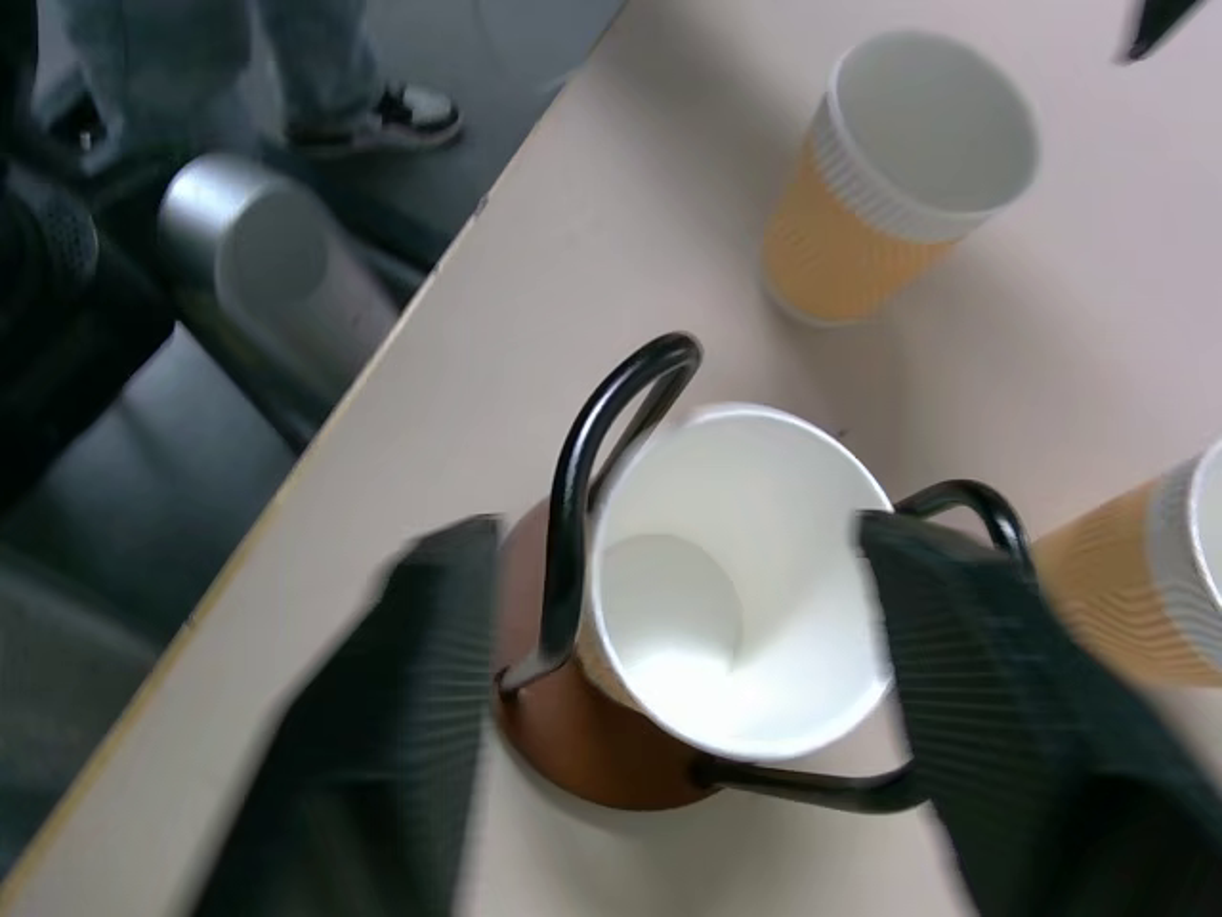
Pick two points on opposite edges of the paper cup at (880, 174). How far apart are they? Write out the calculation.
Real span ≈ 6.2 cm
Edges: (822, 101), (943, 254)
Span in the image = √((943 - 822)² + (254 - 101)²) = 195 px
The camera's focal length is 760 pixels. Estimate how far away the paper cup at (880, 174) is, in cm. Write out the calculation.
Depth = focal length × real span / span in the image = 760 × 6.2 / 195 = 24.2 cm
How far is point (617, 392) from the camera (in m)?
0.145
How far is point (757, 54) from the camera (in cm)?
34.5
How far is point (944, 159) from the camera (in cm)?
25.2
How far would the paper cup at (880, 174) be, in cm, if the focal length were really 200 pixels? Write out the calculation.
Depth = focal length × real span / span in the image = 200 × 6.2 / 195 = 6.4 cm
